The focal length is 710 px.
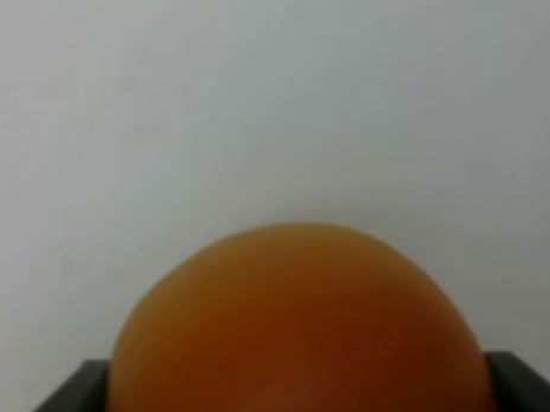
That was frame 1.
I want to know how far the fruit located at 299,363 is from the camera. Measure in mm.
87 millimeters
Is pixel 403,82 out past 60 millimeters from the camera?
Yep
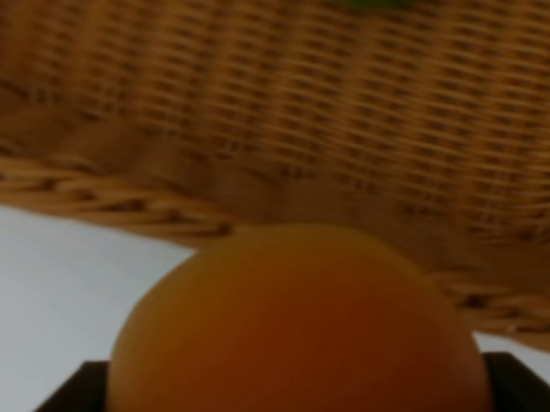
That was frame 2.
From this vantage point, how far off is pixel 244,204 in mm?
220 millimeters
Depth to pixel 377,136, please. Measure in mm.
269 millimeters
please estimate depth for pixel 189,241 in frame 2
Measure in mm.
210 millimeters
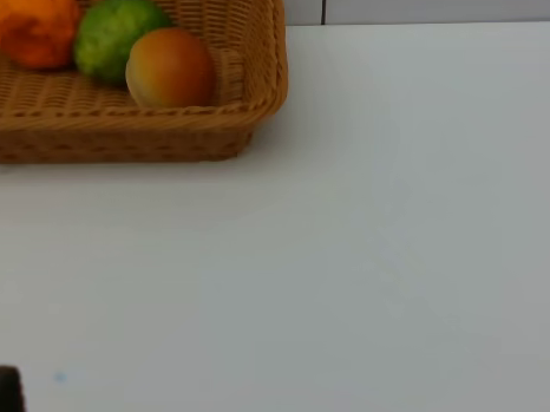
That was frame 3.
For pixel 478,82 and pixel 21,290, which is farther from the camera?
Pixel 478,82
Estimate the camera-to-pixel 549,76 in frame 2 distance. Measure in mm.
275 millimeters
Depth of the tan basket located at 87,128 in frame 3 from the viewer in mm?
490 millimeters
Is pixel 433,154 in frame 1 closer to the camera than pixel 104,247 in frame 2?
Yep
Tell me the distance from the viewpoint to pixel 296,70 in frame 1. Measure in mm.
133 millimeters
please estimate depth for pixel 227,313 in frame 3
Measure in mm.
456 millimeters
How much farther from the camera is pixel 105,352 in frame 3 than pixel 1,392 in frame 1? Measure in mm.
296 millimeters
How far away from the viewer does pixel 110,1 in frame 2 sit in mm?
266 millimeters
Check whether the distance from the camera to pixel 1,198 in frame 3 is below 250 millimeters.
Nope
